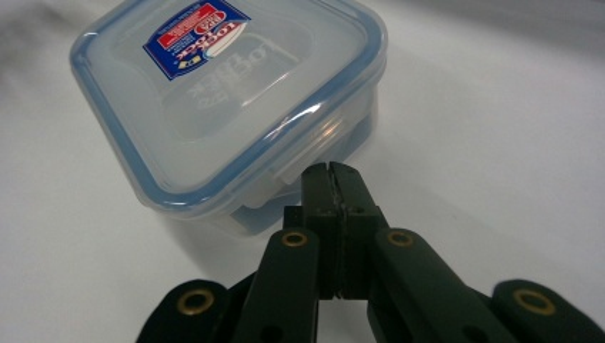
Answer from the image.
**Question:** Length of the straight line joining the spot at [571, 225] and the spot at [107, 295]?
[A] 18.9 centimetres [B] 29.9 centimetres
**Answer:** [A]

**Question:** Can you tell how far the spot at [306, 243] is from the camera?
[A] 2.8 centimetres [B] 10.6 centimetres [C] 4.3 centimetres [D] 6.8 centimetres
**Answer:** [D]

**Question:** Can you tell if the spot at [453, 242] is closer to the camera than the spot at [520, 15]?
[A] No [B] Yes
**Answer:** [B]

